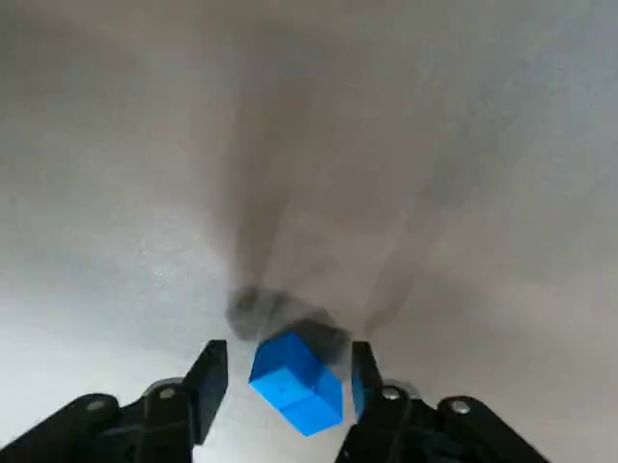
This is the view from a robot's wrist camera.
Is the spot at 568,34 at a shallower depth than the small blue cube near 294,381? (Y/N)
Y
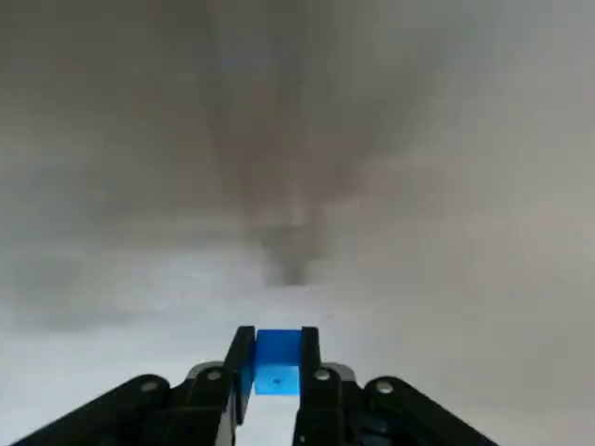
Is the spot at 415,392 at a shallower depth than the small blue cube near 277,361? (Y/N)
Y
